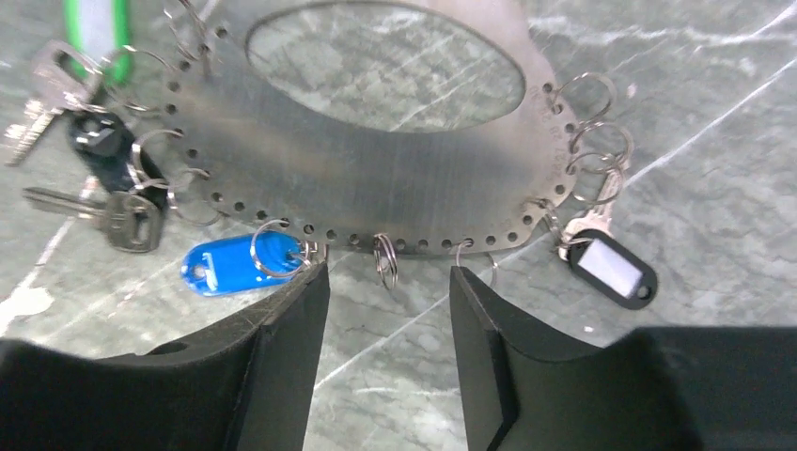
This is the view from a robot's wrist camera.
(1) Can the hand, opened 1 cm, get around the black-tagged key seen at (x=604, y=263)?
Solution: No
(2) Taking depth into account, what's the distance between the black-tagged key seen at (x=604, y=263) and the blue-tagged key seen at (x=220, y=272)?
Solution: Around 16.5 cm
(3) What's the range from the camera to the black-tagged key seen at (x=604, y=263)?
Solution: Around 18.0 cm
